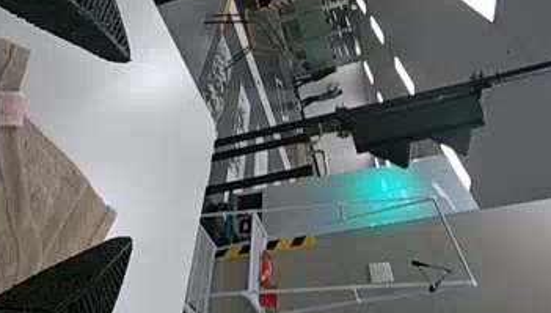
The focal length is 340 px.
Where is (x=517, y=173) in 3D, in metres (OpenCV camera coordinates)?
(2.352, 0.166, 3.357)

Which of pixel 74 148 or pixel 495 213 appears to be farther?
pixel 495 213

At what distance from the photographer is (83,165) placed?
0.34 metres

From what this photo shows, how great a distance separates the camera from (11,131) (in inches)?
10.14

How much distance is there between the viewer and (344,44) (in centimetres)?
589.9

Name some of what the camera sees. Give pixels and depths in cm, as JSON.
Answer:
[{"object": "towel", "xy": [47, 197], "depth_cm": 28.8}]

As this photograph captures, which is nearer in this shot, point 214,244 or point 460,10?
point 214,244

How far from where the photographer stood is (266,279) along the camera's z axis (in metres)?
1.99

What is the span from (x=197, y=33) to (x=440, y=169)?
2.41 metres

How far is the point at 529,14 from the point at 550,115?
800 millimetres

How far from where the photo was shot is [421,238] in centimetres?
215.6

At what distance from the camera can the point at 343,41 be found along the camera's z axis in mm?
5874

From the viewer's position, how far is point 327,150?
8.48m

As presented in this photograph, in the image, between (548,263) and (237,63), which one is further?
(237,63)

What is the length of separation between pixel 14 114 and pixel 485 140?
440.2 cm

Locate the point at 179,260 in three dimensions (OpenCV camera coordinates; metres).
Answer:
(-0.138, 0.149, 0.489)

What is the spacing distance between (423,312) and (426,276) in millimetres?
185

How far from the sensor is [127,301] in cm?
36.7
